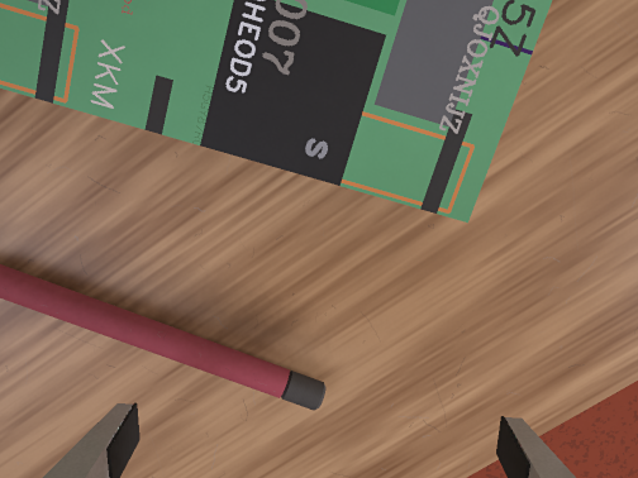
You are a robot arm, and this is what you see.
estimated depth of the pen at (137, 330):
168 mm
line length the spot at (337, 192) to the pen at (137, 330):
75 mm
the spot at (581, 300) z distance from camera:
179 mm
measured depth of the spot at (275, 232):
171 mm
the spot at (337, 192) depth value:
168 mm
